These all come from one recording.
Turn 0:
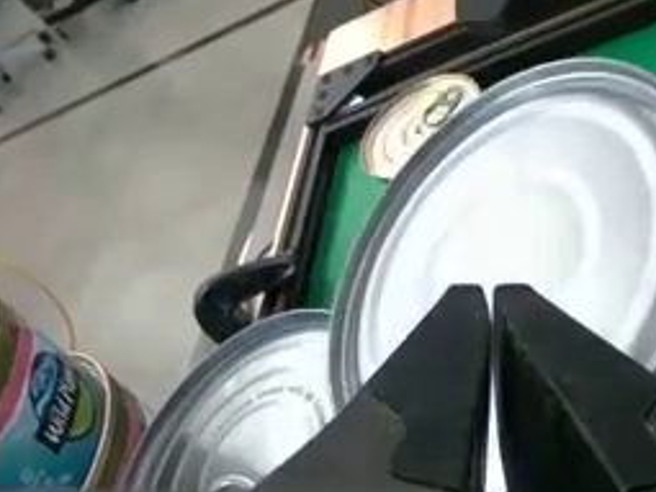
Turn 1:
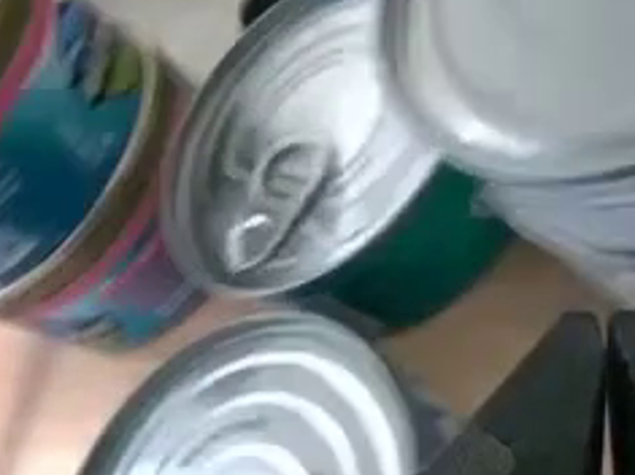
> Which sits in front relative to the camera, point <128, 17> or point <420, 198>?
point <420, 198>
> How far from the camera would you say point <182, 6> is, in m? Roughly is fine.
2.4
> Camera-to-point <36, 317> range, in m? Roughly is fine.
0.2
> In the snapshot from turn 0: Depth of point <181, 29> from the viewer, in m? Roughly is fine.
3.5
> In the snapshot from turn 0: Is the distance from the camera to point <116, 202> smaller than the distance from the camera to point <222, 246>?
no
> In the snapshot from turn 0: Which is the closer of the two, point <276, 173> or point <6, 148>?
point <276, 173>
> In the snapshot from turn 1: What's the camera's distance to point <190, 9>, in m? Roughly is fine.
2.3
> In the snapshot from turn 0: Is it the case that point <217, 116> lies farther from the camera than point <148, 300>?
yes
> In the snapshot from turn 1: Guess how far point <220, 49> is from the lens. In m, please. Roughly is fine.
2.2
